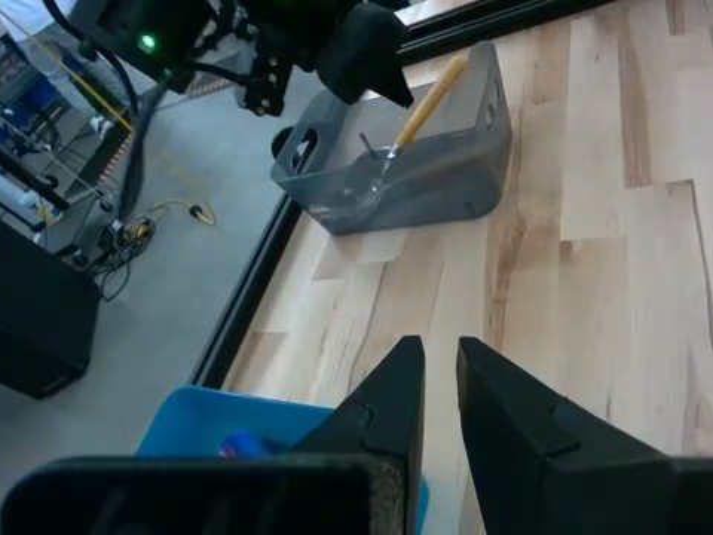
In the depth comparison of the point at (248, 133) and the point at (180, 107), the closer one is the point at (248, 133).
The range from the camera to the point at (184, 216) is 268 centimetres.
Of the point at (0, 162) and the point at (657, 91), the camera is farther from the point at (0, 162).
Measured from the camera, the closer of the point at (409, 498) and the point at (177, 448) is the point at (409, 498).
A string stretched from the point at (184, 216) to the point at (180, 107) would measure 161 centimetres.
